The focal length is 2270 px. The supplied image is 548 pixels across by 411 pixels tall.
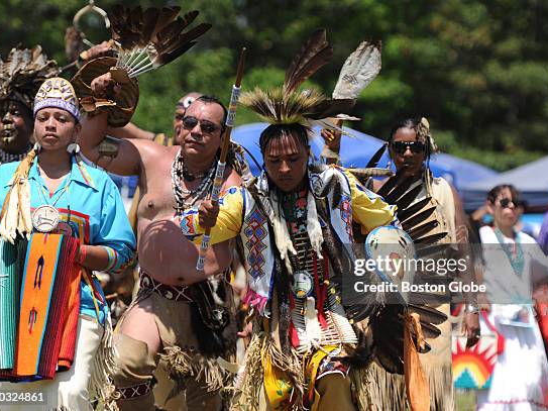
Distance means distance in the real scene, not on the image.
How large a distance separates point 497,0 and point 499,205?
34421 millimetres

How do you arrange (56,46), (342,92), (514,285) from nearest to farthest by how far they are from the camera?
1. (342,92)
2. (514,285)
3. (56,46)

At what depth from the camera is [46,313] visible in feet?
30.4

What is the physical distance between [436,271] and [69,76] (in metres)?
4.36

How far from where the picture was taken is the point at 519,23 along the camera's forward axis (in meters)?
48.8

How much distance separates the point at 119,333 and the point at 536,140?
1454 inches

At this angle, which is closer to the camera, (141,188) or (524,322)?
(141,188)

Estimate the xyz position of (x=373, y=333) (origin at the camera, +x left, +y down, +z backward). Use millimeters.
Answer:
(-477, 612, -10826)

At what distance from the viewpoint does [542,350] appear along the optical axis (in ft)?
48.5

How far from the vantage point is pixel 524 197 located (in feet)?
88.7

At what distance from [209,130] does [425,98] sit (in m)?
34.2

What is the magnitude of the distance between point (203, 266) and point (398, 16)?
1277 inches

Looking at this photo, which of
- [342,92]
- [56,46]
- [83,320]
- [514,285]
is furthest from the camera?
[56,46]

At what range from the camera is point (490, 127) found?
48225 mm

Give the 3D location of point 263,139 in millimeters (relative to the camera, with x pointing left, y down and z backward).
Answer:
(45, -295, -10219)

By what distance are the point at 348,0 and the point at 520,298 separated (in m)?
27.3

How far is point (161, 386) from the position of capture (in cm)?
1230

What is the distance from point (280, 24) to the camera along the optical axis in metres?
42.9

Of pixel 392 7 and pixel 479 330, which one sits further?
pixel 392 7

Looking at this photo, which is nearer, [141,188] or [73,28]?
[141,188]

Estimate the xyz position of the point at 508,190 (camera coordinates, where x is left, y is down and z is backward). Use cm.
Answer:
(-155, -10, -1498)

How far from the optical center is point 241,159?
1186 centimetres

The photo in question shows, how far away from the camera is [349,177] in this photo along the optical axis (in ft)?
34.4
